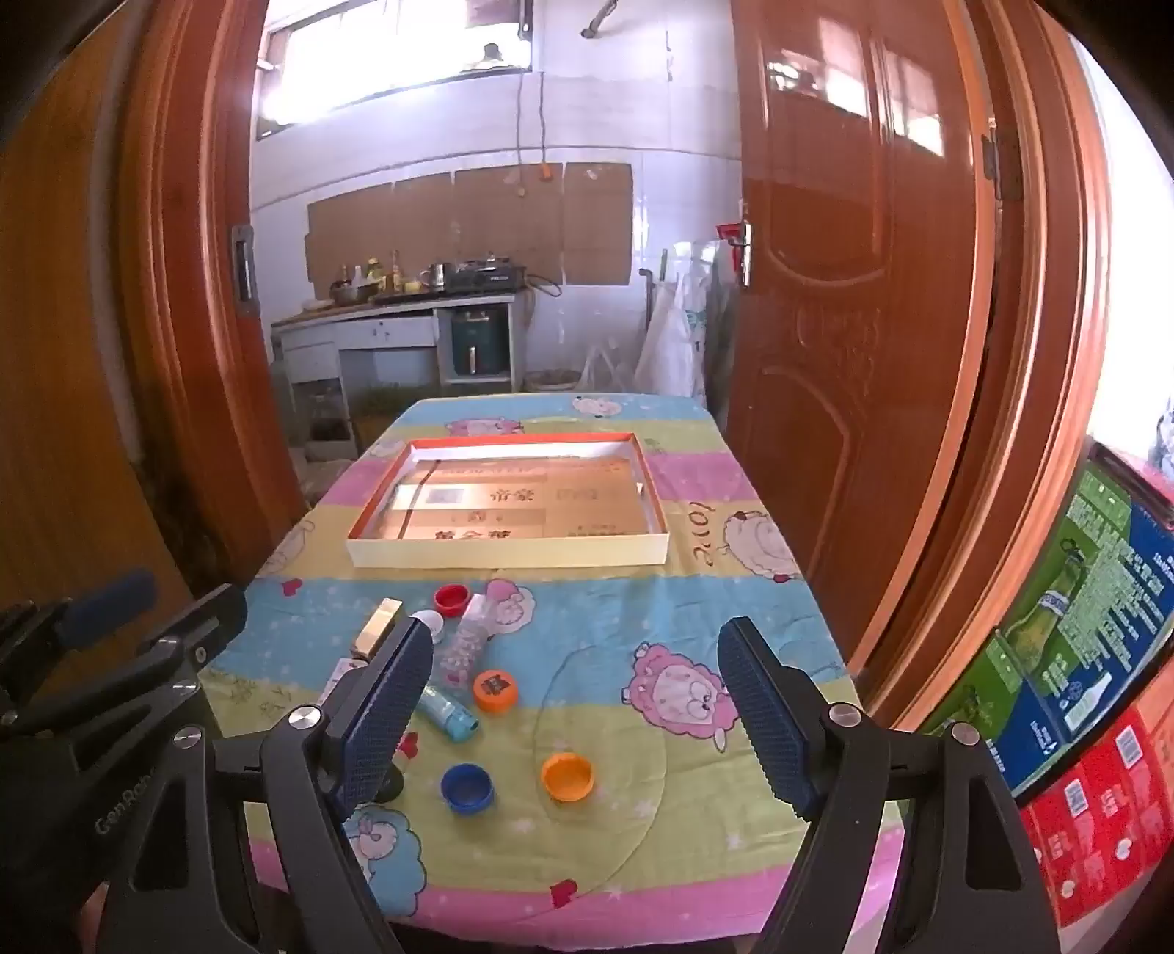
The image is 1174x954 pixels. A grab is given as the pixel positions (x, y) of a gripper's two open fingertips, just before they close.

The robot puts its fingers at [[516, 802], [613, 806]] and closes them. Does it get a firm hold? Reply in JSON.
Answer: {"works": false, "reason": "slips"}

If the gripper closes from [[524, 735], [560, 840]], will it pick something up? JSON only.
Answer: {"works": false, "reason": "slips"}

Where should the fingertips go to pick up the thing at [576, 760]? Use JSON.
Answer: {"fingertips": [[522, 782], [612, 777]]}

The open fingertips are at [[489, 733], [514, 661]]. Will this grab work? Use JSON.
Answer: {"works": true}

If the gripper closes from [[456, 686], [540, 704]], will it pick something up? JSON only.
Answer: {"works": false, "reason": "blocked"}

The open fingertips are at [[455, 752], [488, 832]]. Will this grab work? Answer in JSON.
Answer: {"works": true}

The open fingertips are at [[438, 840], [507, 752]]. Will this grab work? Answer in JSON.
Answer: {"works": true}

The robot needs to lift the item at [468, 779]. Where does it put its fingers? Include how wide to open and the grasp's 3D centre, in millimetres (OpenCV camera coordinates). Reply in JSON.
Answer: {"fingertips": [[419, 798], [520, 783]], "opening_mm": 61, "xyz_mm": [-63, 167, 218]}

